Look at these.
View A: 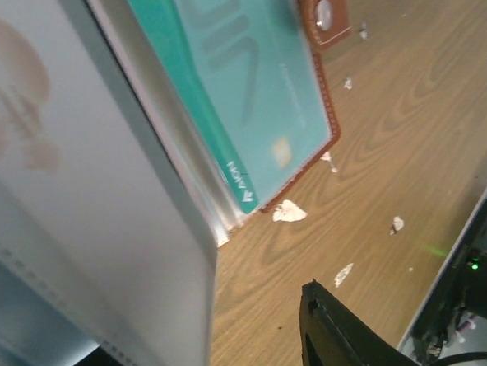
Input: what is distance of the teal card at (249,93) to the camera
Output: 4.2 inches
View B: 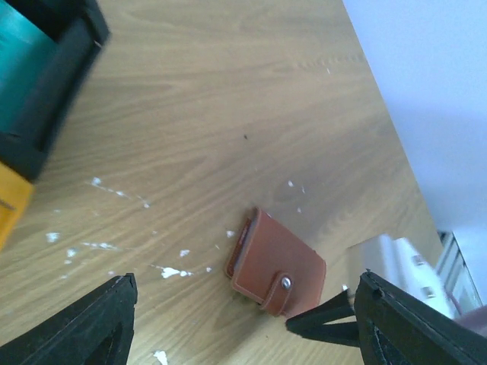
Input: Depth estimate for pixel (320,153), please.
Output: 15.5 inches
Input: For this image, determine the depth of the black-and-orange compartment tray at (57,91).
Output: 6.8 inches
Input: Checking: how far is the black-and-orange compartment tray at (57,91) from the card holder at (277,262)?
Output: 8.6 inches
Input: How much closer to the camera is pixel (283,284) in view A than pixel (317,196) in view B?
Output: 8.4 inches
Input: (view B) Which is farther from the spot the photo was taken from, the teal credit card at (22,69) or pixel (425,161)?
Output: pixel (425,161)
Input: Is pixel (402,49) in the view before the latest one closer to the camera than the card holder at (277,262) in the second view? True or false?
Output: true
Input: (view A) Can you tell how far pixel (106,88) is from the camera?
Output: 3.2 inches
